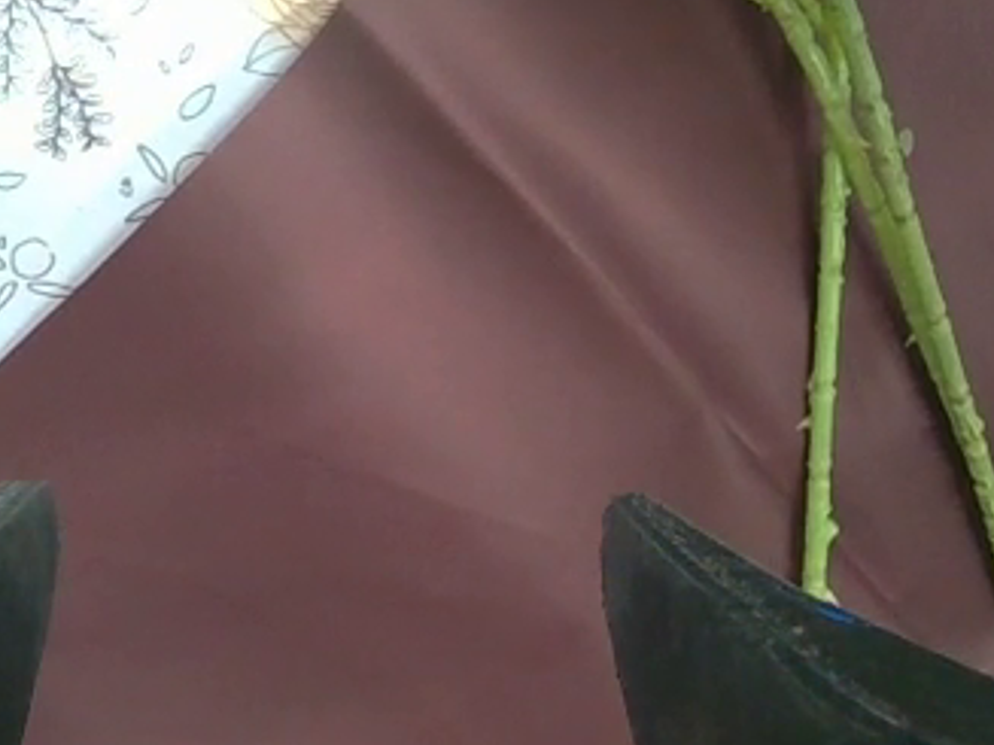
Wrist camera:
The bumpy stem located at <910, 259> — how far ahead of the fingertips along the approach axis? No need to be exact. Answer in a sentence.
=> Projected onto the approach axis, the distance from the fingertips to the bumpy stem located at <910, 259> comes to 101 millimeters.
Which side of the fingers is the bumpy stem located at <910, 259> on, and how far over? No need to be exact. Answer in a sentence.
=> To line the gripper up with the bumpy stem located at <910, 259>, it needs to move 125 millimeters to the right.
